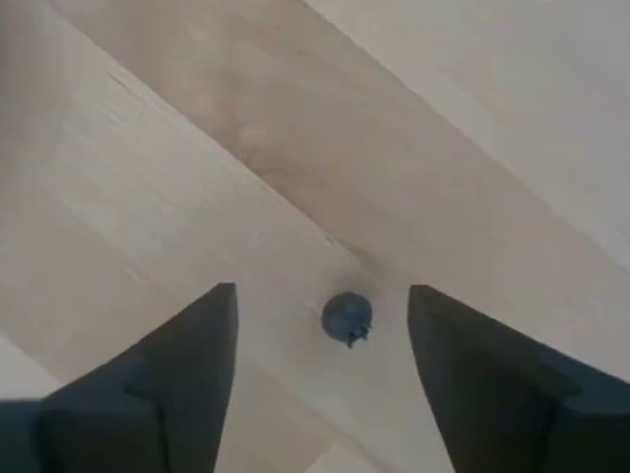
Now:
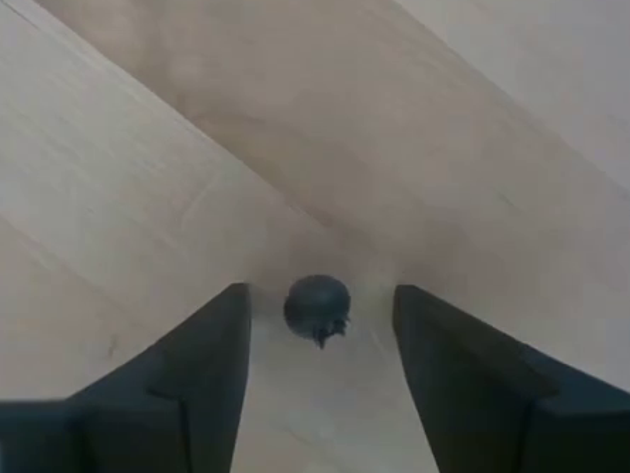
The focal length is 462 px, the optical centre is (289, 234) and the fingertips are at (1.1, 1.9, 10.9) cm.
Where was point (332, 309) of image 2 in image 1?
[359, 318]
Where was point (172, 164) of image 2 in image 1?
[240, 206]
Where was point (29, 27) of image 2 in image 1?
[137, 101]
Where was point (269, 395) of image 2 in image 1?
[303, 390]
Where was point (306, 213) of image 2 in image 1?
[341, 245]
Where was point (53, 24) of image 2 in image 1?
[155, 100]
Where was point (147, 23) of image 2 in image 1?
[225, 98]
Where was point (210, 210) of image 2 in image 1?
[268, 241]
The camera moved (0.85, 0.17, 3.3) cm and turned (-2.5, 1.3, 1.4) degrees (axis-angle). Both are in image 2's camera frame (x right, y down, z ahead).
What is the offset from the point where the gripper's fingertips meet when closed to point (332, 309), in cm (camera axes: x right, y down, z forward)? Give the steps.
Same point in image 1: (359, 318)
Lens distortion: small
Without the rotation = (359, 318) rotated by (2.5, -1.3, -1.4) degrees = (350, 296)
Disparity in x = 350 - 332 = 18 px
Pixels from centre = 350 - 289 = 61 px
Depth = (focal length * move right - pixels from centre * move ahead) / disparity = (462 * 0.85 - 61 * 3.3) / 18 = (392.7 - 201.3) / 18 = 191.4 / 18 = 10.6 cm
Right of the camera = (x - centre x) * depth / focal length = (332 - 289) * 10.6 / 462 = 1.0 cm
Down from the camera = (y - centre y) * depth / focal length = (309 - 234) * 10.6 / 462 = 1.7 cm
Offset = (right, down, depth) - fingertips = (1.0, 1.7, 10.6) - (1.1, 1.9, 10.9) = (-0.1, -0.2, -0.3) cm
Between the fingers? yes
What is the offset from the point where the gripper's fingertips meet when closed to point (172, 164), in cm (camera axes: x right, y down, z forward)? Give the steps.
Same point in image 1: (240, 206)
Lens distortion: small
Without the rotation = (240, 206) rotated by (2.5, -1.3, -1.4) degrees = (228, 187)
Disparity in x = 228 - 172 = 56 px
Pixels from centre = 228 - 289 = -61 px
Depth = (focal length * move right - pixels from centre * move ahead) / disparity = (462 * 0.85 - (-61) * 3.3) / 56 = (392.7 - (-201.3)) / 56 = 594 / 56 = 10.6 cm
Right of the camera = (x - centre x) * depth / focal length = (172 - 289) * 10.6 / 462 = -2.7 cm
Down from the camera = (y - centre y) * depth / focal length = (164 - 234) * 10.6 / 462 = -1.6 cm
Offset = (right, down, depth) - fingertips = (-2.7, -1.6, 10.6) - (1.1, 1.9, 10.9) = (-3.8, -3.5, -0.3) cm
Between the fingers? no
